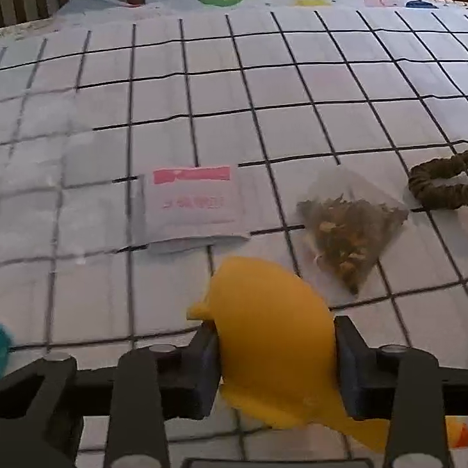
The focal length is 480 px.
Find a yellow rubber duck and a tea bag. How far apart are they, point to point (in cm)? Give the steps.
Yellow rubber duck: pixel (270, 330), depth ≈ 12.7 cm
Tea bag: pixel (350, 234), depth ≈ 22.3 cm
Difference across the image ≈ 4.2 cm
Depth difference = 22.3 - 12.7 = 9.6 cm
Distance = √(difference across the image² + depth difference²) = √(4.2² + 9.6²) = 10.5 cm
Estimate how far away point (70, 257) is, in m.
0.21
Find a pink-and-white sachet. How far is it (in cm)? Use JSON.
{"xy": [193, 208], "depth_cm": 23.0}
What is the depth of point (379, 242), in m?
0.22
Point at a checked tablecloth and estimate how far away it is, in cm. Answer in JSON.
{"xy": [219, 93], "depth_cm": 30.4}
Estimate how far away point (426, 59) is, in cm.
35.0
